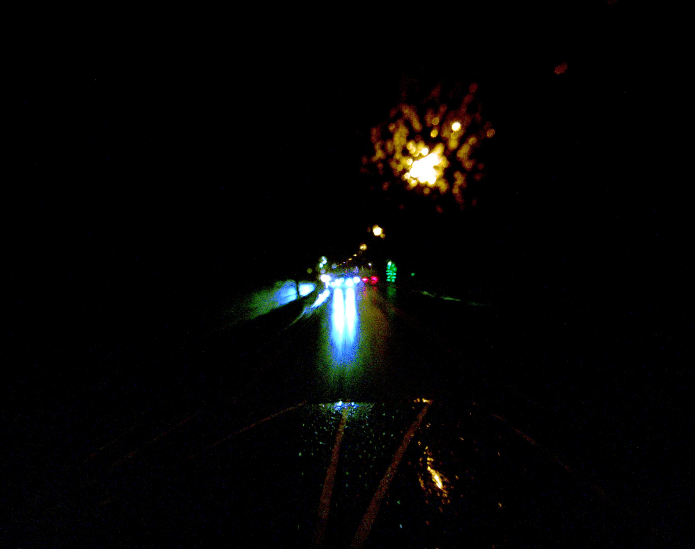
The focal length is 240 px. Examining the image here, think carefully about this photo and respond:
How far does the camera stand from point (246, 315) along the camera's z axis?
7444 millimetres

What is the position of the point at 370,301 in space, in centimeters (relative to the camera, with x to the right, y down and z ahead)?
(130, 144, 1441)

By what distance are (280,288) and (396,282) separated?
77.8 feet

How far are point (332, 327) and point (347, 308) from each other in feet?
13.8

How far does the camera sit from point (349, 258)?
5058 centimetres

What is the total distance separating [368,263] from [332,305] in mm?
42957

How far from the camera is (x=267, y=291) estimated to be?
9.59 metres

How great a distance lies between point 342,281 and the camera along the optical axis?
30.0m

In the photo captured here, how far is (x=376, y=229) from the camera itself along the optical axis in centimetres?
1831

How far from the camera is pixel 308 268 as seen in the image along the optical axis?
20745mm

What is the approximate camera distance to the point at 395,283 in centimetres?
3274

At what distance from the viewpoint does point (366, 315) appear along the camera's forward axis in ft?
32.2

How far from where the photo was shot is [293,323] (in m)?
8.26

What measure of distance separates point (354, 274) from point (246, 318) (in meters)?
50.4

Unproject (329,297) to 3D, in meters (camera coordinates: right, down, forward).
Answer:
(-1.50, 1.55, 18.98)

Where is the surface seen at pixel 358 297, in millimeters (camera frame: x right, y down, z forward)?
(675, 1444, 17461)
